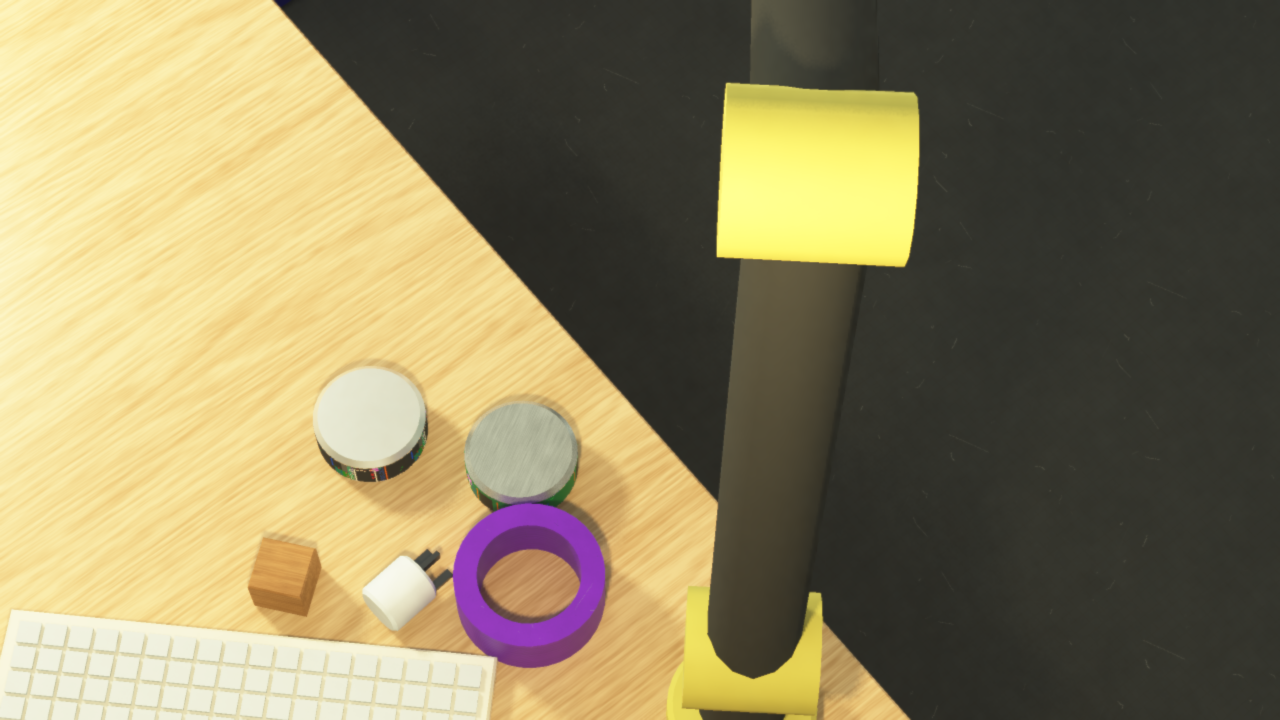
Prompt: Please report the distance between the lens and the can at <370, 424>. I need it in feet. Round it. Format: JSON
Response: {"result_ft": 6}

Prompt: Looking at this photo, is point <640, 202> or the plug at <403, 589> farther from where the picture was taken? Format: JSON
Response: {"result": "point <640, 202>"}

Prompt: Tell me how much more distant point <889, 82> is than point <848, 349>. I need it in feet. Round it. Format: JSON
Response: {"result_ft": 5}

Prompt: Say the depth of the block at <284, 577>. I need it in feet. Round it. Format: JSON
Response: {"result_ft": 6}

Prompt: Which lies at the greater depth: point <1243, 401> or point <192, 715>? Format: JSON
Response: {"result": "point <1243, 401>"}

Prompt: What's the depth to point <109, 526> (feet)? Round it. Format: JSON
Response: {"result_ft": 6}

